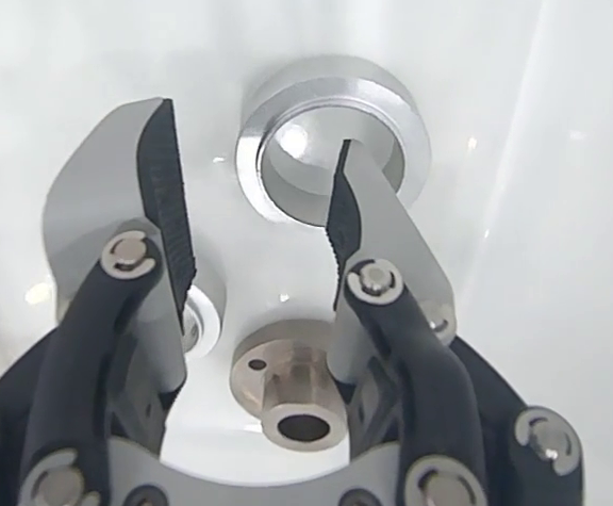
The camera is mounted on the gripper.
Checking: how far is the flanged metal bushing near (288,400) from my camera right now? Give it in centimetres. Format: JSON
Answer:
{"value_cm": 18.4}
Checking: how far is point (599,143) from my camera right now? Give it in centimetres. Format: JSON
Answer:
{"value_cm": 14.2}
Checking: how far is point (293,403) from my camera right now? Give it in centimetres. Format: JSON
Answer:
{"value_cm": 18.2}
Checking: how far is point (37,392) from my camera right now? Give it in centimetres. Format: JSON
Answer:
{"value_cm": 7.3}
